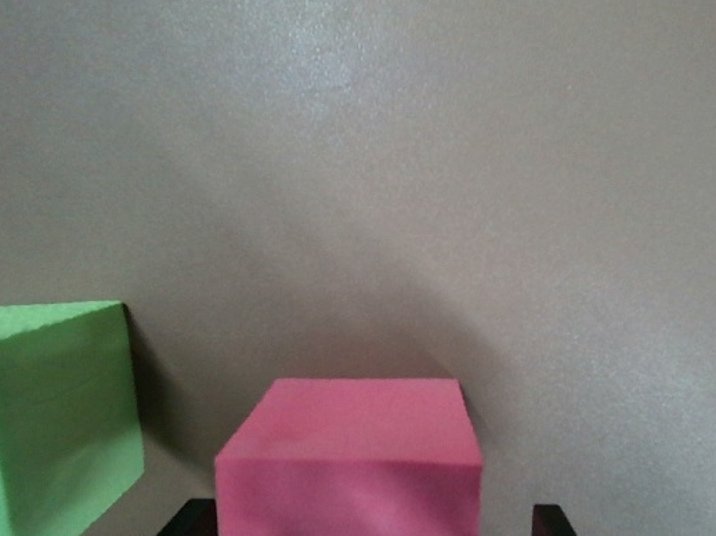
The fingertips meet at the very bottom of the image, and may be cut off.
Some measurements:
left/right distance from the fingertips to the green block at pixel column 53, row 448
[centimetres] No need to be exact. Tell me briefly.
Something like 8 centimetres to the left.
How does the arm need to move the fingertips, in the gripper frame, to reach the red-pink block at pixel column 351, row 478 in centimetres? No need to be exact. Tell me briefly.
0 centimetres to the left, 3 centimetres up and 4 centimetres back.
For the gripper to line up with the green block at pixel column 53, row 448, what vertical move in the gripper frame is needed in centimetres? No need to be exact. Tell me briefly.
Around 3 centimetres up, I think.
